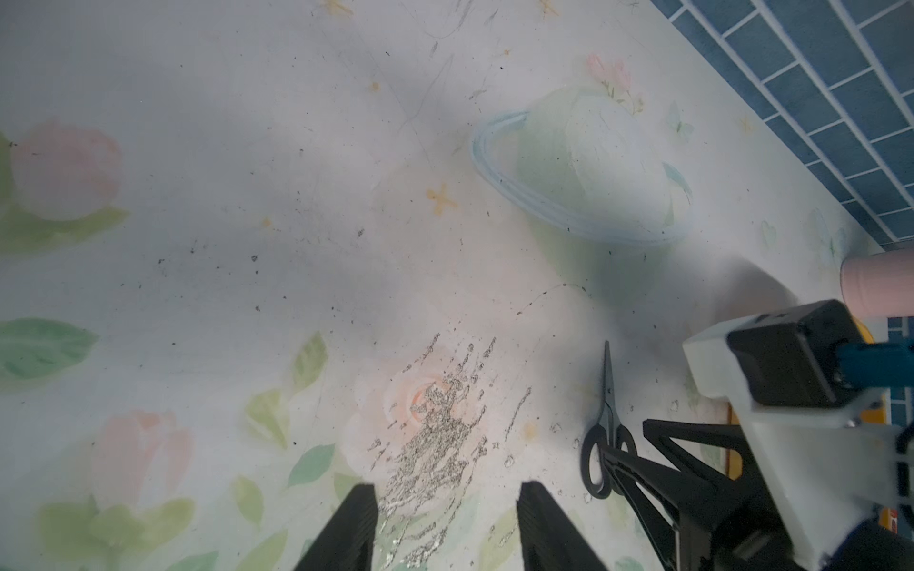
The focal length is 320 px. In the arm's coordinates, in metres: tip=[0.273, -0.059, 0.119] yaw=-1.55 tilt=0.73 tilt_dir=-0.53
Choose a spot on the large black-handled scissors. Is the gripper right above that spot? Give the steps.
Large black-handled scissors: pixel (607, 435)
Spot straight below the gripper: (370, 416)
Offset right in the image ~ 0.196 m
Offset up in the image ~ -0.028 m
Image right, in the arm's axes = (cos(yaw), sin(yaw)) = (cos(-1.55), sin(-1.55)) = (0.021, -1.000)
Image up, in the arm's axes = (-sin(yaw), cos(yaw)) = (1.000, 0.021)
Move = offset right * image right + offset up * image up = 0.196 * (0.021, -1.000) + (-0.028) * (1.000, 0.021) = (-0.024, -0.197) m
New position = tip + move = (0.273, -0.059) + (-0.024, -0.197) = (0.249, -0.256) m
Length of the move = sqrt((-0.024)**2 + (-0.197)**2) = 0.198 m
Lined up (within 0.02 m)? 0.198 >= 0.02, so no
